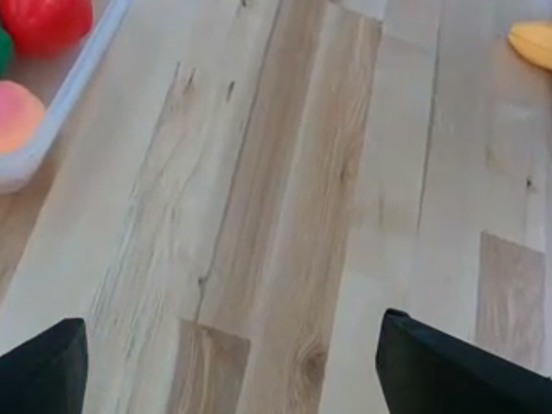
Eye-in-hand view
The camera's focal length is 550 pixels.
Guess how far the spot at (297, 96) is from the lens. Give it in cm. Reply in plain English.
In camera coordinates, the spot at (297, 96) has a depth of 37.6 cm.
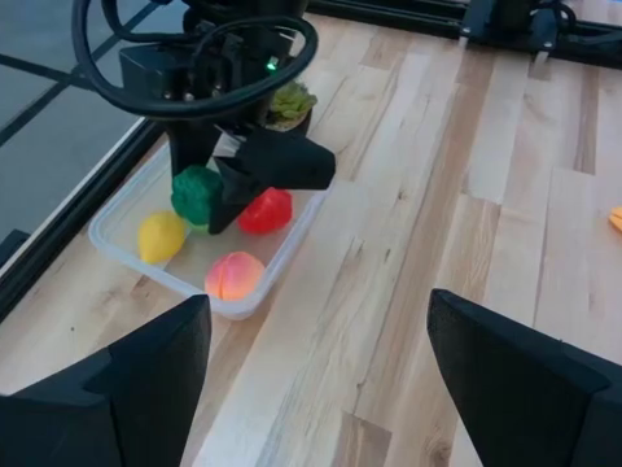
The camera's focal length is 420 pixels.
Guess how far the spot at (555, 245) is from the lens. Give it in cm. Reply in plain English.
In camera coordinates, the spot at (555, 245) has a depth of 43.1 cm.
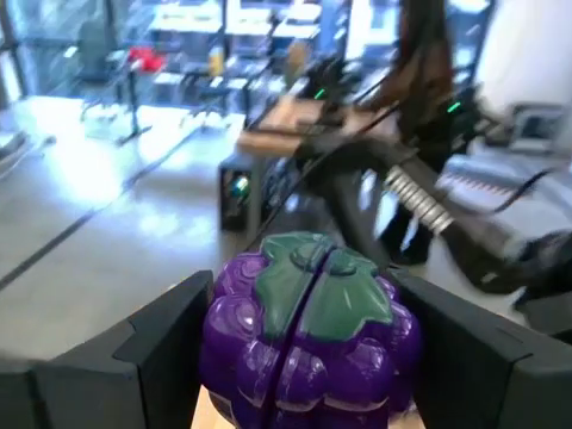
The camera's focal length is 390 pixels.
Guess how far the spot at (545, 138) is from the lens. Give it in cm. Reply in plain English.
In camera coordinates, the spot at (545, 138) has a depth of 484.3 cm.
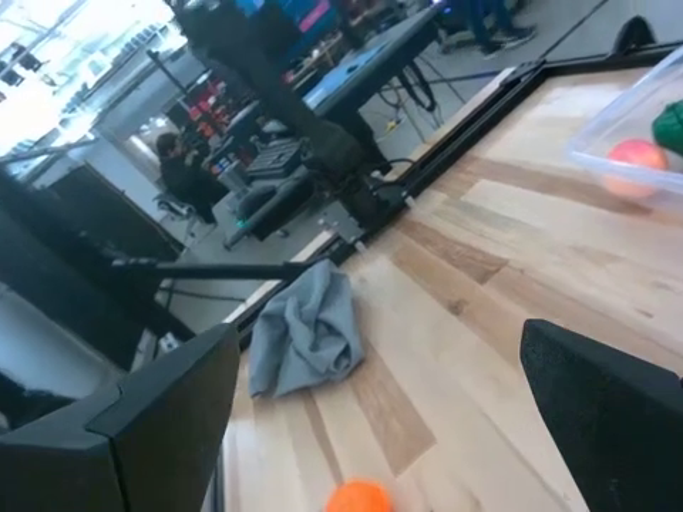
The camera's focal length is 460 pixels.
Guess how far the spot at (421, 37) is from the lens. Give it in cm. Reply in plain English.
In camera coordinates, the spot at (421, 37) has a depth of 115.8 cm.
